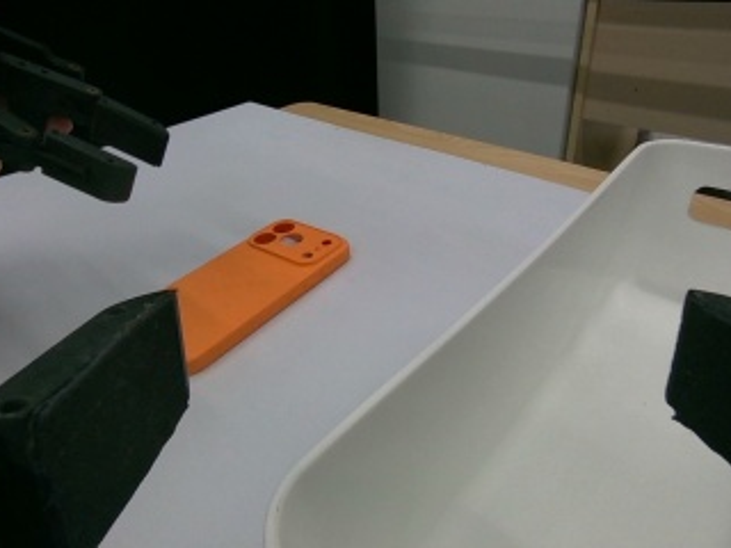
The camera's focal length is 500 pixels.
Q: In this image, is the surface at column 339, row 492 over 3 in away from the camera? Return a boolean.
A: true
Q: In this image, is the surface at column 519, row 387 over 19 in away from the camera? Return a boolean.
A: false
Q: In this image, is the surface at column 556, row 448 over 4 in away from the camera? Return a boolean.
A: true
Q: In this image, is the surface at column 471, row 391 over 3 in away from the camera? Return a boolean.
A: true
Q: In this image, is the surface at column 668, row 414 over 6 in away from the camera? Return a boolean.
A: true
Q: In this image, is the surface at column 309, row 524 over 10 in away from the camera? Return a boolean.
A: false
